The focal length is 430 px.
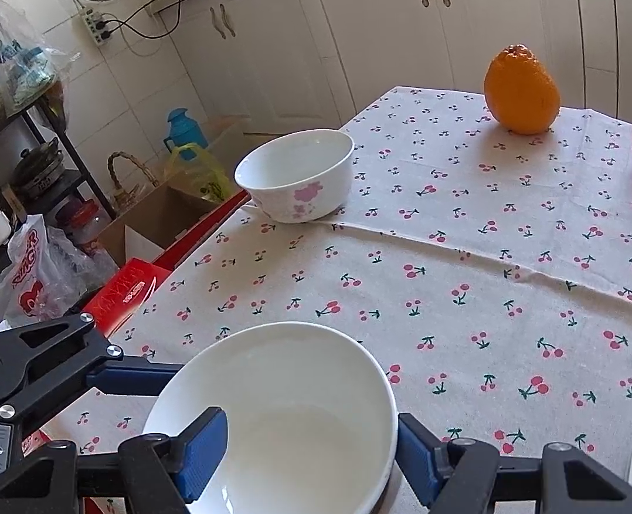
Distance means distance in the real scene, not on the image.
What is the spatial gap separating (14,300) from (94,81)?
960 mm

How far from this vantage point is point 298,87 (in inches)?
59.75

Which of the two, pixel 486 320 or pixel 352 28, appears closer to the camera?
pixel 486 320

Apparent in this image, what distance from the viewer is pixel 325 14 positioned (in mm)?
1210

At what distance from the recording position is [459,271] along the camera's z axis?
0.300 m

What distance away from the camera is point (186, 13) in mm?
1535

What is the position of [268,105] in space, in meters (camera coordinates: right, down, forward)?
(-0.185, -0.612, 1.681)

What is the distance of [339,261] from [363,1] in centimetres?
106.8

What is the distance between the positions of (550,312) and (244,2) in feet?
4.912

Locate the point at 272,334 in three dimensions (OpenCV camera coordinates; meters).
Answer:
(-0.017, 0.030, 0.171)

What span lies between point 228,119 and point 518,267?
5.856ft

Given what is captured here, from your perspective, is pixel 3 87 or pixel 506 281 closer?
pixel 506 281

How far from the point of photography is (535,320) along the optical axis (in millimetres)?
250

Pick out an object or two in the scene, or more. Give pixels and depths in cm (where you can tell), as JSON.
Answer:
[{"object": "white bowl", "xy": [278, 421], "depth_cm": 17.3}, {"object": "floral bowl", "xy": [296, 173]}]

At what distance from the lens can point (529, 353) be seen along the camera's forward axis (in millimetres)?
234

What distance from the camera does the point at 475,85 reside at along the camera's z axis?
108.4 cm

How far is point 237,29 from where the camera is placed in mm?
1462

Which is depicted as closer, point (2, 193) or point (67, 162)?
point (2, 193)
